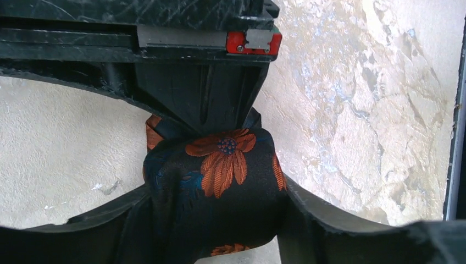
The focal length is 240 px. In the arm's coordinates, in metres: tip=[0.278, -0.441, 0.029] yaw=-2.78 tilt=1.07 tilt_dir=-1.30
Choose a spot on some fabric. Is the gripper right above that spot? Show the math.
Fabric: pixel (214, 177)
Going straight down, the gripper lands at: (224, 172)
Error right in the image ~ -0.011 m
Error up in the image ~ -0.006 m
Image right, in the arm's axes = (cos(yaw), sin(yaw)) = (cos(-2.78), sin(-2.78)) = (-0.935, -0.354)
Image up, in the arm's axes = (-sin(yaw), cos(yaw)) = (0.354, -0.935)
Move = error right * image right + error up * image up = -0.011 * (-0.935, -0.354) + (-0.006) * (0.354, -0.935) = (0.008, 0.010) m
Target = tip + move = (0.278, -0.441) + (0.008, 0.010) = (0.286, -0.431) m
Distance to move = sqrt(0.008**2 + 0.010**2) = 0.013 m
Lined up (within 0.02 m)? 0.013 < 0.02, so yes
